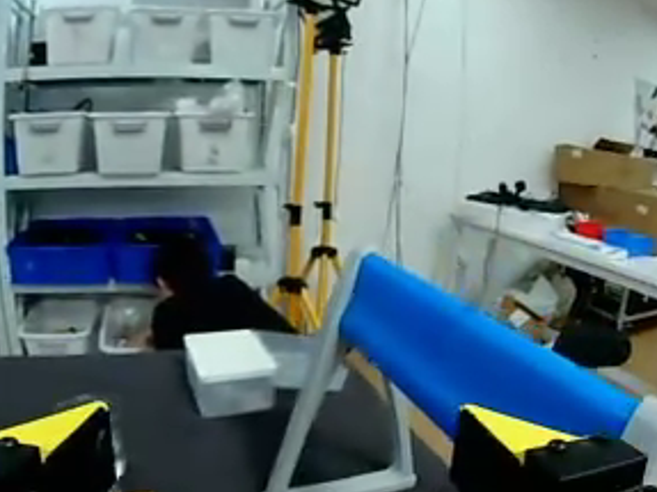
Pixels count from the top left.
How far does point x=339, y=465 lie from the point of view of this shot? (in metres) Approximately 0.515 m.
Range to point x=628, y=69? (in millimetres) It's roughly 3380 mm from the lens.
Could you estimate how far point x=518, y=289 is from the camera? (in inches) The camera is 126.7 in from point x=518, y=289.
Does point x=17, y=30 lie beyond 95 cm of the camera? yes
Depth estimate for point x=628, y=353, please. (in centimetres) 136.9 cm or so.
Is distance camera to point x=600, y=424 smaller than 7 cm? no
